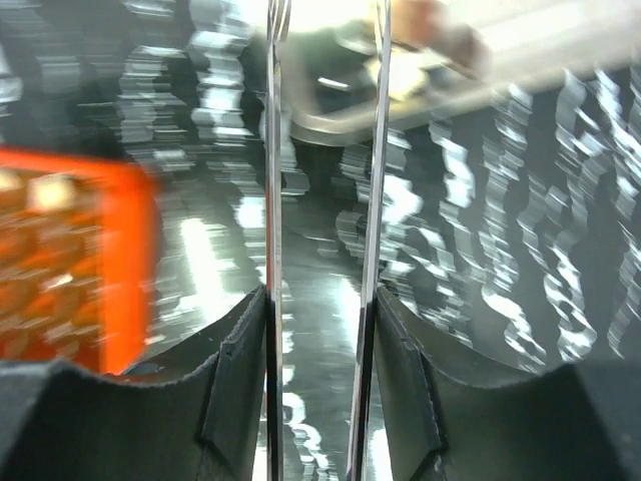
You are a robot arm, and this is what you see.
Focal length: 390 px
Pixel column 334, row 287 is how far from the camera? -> 35.0 cm or so.
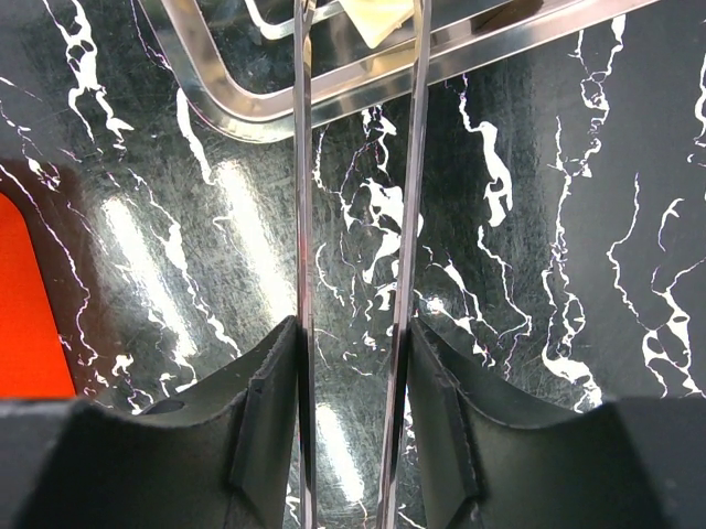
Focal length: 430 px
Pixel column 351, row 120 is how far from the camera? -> 20.5 cm or so.
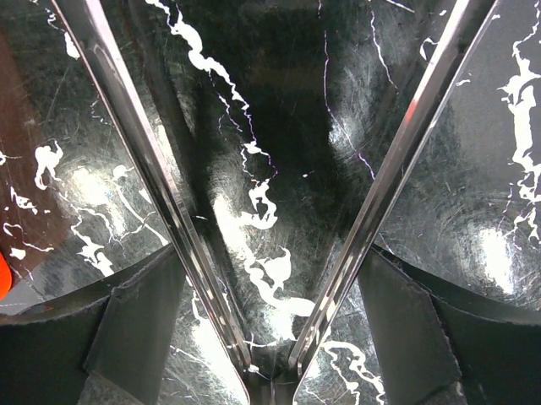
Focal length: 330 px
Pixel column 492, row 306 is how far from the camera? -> 7.5 cm or so.
